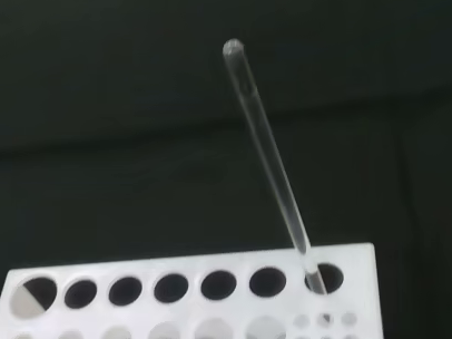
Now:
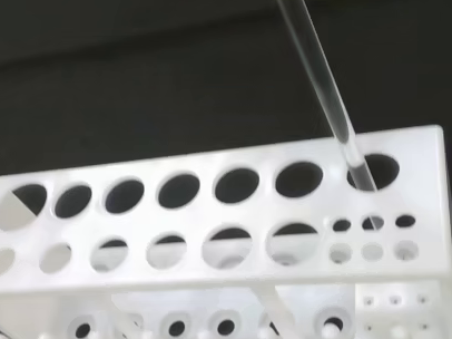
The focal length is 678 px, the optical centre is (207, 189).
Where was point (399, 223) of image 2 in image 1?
[344, 321]
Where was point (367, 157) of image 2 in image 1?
[320, 266]
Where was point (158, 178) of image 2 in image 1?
[153, 277]
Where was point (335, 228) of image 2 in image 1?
[296, 323]
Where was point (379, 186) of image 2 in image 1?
[328, 290]
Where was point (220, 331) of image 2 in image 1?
out of view
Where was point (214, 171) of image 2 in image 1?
[199, 272]
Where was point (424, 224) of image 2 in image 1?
[363, 322]
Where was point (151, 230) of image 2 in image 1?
[151, 321]
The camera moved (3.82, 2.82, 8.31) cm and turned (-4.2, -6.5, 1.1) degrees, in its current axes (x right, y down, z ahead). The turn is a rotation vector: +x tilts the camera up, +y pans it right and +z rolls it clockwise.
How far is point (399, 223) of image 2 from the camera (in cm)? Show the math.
Match in image 1: (344, 321)
Lens distortion: small
Corrected for the turn = (344, 321) rotated by (4.2, 6.5, -1.1) degrees = (426, 270)
Parallax in y = 270 - 223 = 47 px
Pixels from centre = 270 - 189 = 81 px
Depth = (focal length * move down - pixels from centre * move ahead) / parallax = (678 * 2.82 - 81 * 8.31) / 47 = (1911.96 - 673.11) / 47 = 1238.85 / 47 = 26.4 cm
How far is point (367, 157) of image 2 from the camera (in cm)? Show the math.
Match in image 1: (320, 266)
Lens distortion: small
Corrected for the turn = (320, 266) rotated by (4.2, 6.5, -1.1) degrees = (401, 214)
Parallax in y = 214 - 157 = 57 px
Pixels from centre = 214 - 189 = 25 px
Depth = (focal length * move down - pixels from centre * move ahead) / parallax = (678 * 2.82 - 25 * 8.31) / 57 = (1911.96 - 207.75) / 57 = 1704.21 / 57 = 29.9 cm
